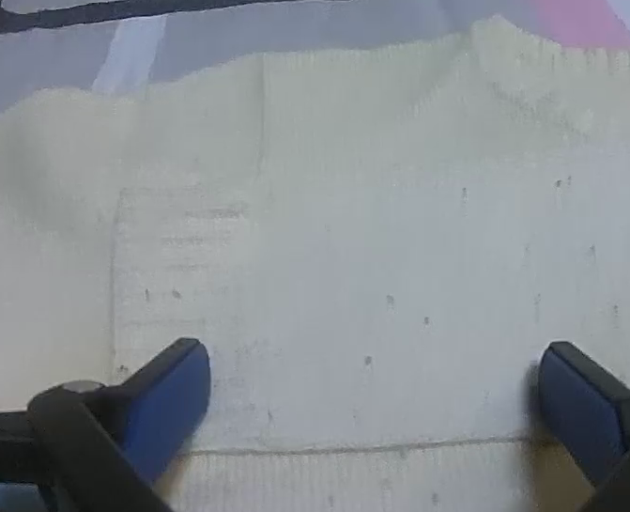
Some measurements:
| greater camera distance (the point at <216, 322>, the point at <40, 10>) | the point at <40, 10> |
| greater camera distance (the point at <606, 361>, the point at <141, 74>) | the point at <141, 74> |
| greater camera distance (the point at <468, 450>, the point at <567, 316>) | the point at <567, 316> |
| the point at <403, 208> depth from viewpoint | 19.4 cm |
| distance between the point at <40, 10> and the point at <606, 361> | 32.1 cm |
